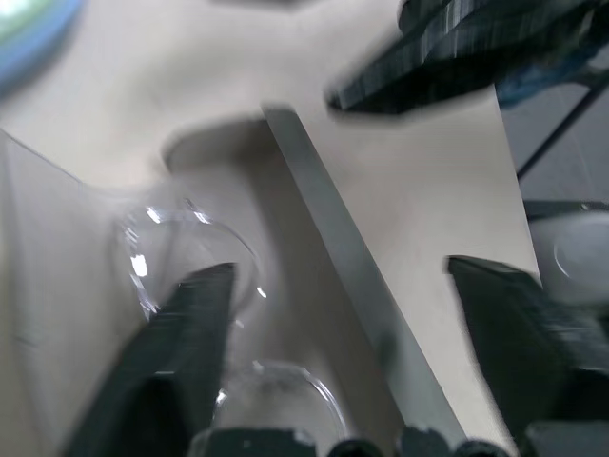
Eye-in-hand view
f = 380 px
What's the depth to point [35, 18]?
It's roughly 18.9 centimeters from the lens.
Quick check: how far is point [265, 232] from point [190, 340]?
9.8 centimeters or so.
point [249, 215] or point [536, 330] nearer to camera
I'd say point [536, 330].
